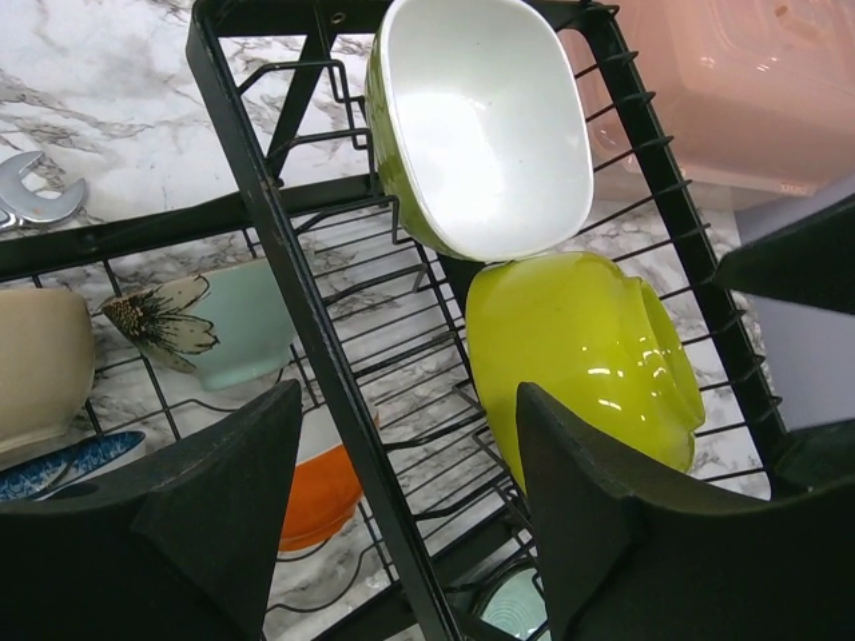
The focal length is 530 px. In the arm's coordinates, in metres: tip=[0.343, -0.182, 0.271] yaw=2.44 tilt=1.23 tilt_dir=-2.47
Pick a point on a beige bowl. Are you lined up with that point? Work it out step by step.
Beige bowl: pixel (46, 326)
Going straight down, the gripper lands at: (241, 450)
Error right in the image ~ -0.110 m
Error up in the image ~ 0.045 m
Image right, in the arm's axes = (cos(yaw), sin(yaw)) = (cos(2.44), sin(2.44)) = (-0.764, 0.645)
Image up, in the arm's axes = (-sin(yaw), cos(yaw)) = (-0.645, -0.764)
Move = error right * image right + error up * image up = -0.110 * (-0.764, 0.645) + 0.045 * (-0.645, -0.764) = (0.055, -0.105) m
New position = tip + move = (0.343, -0.182) + (0.055, -0.105) = (0.398, -0.287) m
Distance to move = sqrt(0.055**2 + (-0.105)**2) = 0.119 m
Lined up (within 0.02 m)? 0.119 >= 0.02, so no
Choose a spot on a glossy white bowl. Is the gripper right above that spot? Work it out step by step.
Glossy white bowl: pixel (476, 119)
Going straight down, the gripper lands at: (241, 450)
Error right in the image ~ 0.045 m
Error up in the image ~ 0.131 m
Image right, in the arm's axes = (cos(yaw), sin(yaw)) = (cos(2.44), sin(2.44)) = (-0.764, 0.645)
Image up, in the arm's axes = (-sin(yaw), cos(yaw)) = (-0.645, -0.764)
Move = error right * image right + error up * image up = 0.045 * (-0.764, 0.645) + 0.131 * (-0.645, -0.764) = (-0.119, -0.071) m
New position = tip + move = (0.343, -0.182) + (-0.119, -0.071) = (0.224, -0.253) m
Distance to move = sqrt((-0.119)**2 + (-0.071)**2) = 0.139 m
Lined up (within 0.02 m)? 0.139 >= 0.02, so no
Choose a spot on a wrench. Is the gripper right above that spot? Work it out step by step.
Wrench: pixel (24, 207)
Going straight down, the gripper lands at: (241, 450)
Error right in the image ~ -0.148 m
Error up in the image ~ 0.142 m
Image right, in the arm's axes = (cos(yaw), sin(yaw)) = (cos(2.44), sin(2.44)) = (-0.764, 0.645)
Image up, in the arm's axes = (-sin(yaw), cos(yaw)) = (-0.645, -0.764)
Move = error right * image right + error up * image up = -0.148 * (-0.764, 0.645) + 0.142 * (-0.645, -0.764) = (0.021, -0.204) m
New position = tip + move = (0.343, -0.182) + (0.021, -0.204) = (0.364, -0.386) m
Distance to move = sqrt(0.021**2 + (-0.204)**2) = 0.205 m
Lined up (within 0.02 m)? 0.205 >= 0.02, so no
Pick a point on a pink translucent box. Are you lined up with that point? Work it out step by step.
Pink translucent box: pixel (750, 76)
Going straight down, the gripper lands at: (241, 450)
Error right in the image ~ 0.324 m
Error up in the image ~ 0.292 m
Image right, in the arm's axes = (cos(yaw), sin(yaw)) = (cos(2.44), sin(2.44)) = (-0.764, 0.645)
Image up, in the arm's axes = (-sin(yaw), cos(yaw)) = (-0.645, -0.764)
Move = error right * image right + error up * image up = 0.324 * (-0.764, 0.645) + 0.292 * (-0.645, -0.764) = (-0.436, -0.014) m
New position = tip + move = (0.343, -0.182) + (-0.436, -0.014) = (-0.093, -0.196) m
Distance to move = sqrt((-0.436)**2 + (-0.014)**2) = 0.436 m
Lined up (within 0.02 m)? 0.436 >= 0.02, so no
